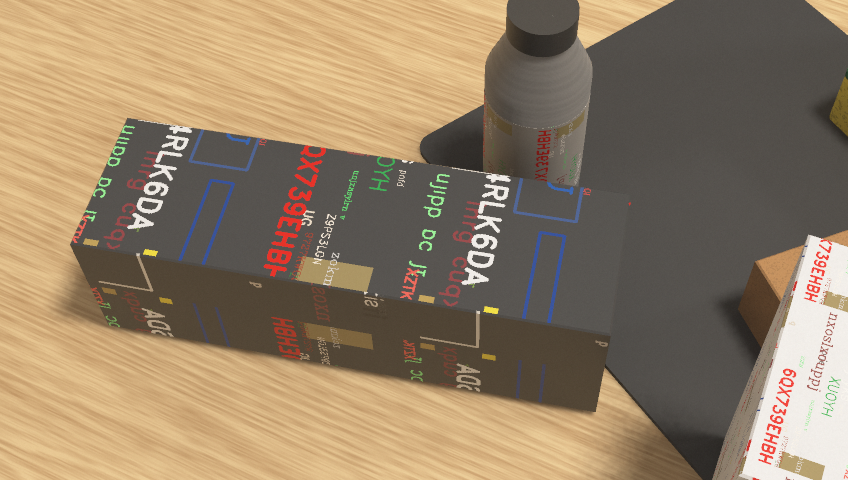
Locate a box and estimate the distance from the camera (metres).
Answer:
[357, 261], 0.494 metres

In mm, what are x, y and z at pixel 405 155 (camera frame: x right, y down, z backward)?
(-9, -43, -614)

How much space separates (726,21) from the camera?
0.656 metres

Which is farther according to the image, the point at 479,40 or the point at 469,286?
the point at 479,40

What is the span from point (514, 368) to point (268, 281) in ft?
0.358

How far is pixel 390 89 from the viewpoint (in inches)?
25.17

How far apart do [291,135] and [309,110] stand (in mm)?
19

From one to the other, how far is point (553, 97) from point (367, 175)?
0.086 m

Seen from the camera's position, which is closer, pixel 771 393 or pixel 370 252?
pixel 771 393

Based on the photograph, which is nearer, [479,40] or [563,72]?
[563,72]

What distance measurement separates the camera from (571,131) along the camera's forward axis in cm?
53.5

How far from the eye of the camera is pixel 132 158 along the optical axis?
20.77 inches

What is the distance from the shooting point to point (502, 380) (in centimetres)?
52.1

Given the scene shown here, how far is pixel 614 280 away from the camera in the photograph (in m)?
0.485

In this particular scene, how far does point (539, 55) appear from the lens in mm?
500

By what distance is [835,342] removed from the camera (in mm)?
370

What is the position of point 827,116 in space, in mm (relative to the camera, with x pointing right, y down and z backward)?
(205, -63, -617)

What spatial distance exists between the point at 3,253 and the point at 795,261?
36.9 centimetres
